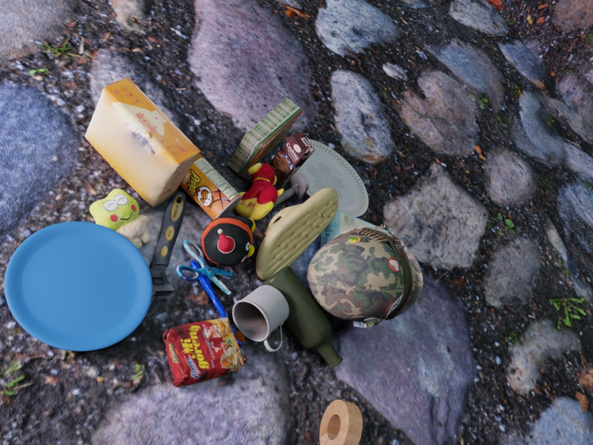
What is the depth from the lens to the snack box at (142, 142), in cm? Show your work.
Opposite edges: (99, 98), (181, 182)
Actual size across the line of sight ~ 21.9 cm
Size in the image = sqrt((181 - 99)**2 + (182 - 98)**2) = 117 px
Focal length ~ 570 px
Depth = focal length * actual size / size in the image = 570 * 21.9 / 117 = 106.7 cm
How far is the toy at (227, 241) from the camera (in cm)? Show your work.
Opposite edges: (200, 241), (253, 241)
Actual size across the line of sight ~ 9.8 cm
Size in the image = 253 - 200 = 53 px
Depth = focal length * actual size / size in the image = 570 * 9.8 / 53 = 105.4 cm
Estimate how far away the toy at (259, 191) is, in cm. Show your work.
Opposite edges: (270, 165), (252, 219)
Actual size across the line of sight ~ 12.0 cm
Size in the image = sqrt((270 - 252)**2 + (219 - 165)**2) = 57 px
Depth = focal length * actual size / size in the image = 570 * 12.0 / 57 = 120.0 cm
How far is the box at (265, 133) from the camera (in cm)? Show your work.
Opposite edges: (230, 168), (296, 105)
Actual size across the line of sight ~ 20.6 cm
Size in the image = sqrt((296 - 230)**2 + (168 - 105)**2) = 91 px
Depth = focal length * actual size / size in the image = 570 * 20.6 / 91 = 129.0 cm
